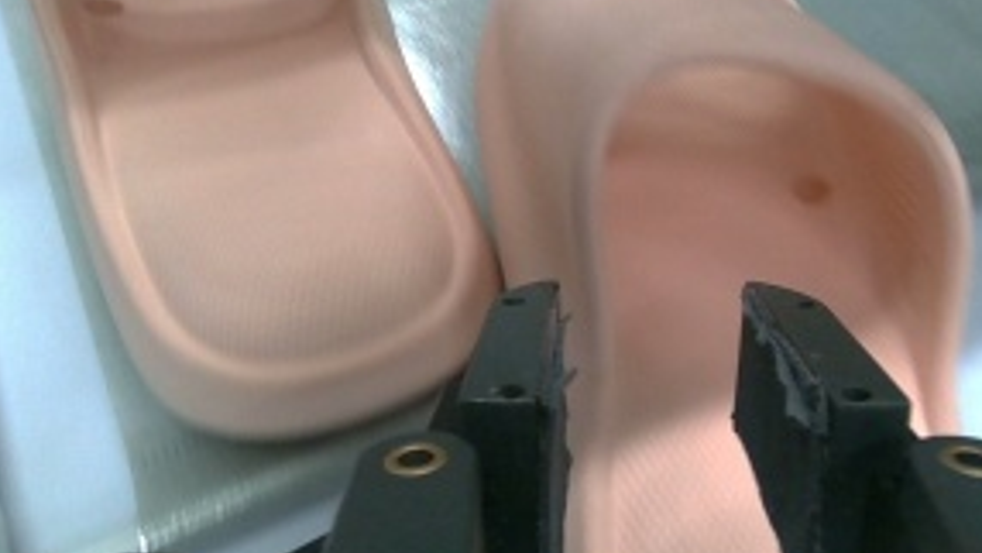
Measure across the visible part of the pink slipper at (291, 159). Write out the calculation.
Physical size ≈ 8.3 cm
Edges: (84, 212), (430, 125)
Size in the image = √((430 − 84)² + (212 − 125)²) = 357 px
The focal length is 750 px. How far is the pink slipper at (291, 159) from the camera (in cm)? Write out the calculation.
Depth = focal length × physical size / size in the image = 750 × 8.3 / 357 = 17.4 cm
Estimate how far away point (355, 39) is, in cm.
21.3
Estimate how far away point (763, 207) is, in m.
0.203
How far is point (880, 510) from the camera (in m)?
0.082
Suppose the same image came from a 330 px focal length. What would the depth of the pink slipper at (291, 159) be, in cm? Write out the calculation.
Depth = focal length × physical size / size in the image = 330 × 8.3 / 357 = 7.7 cm
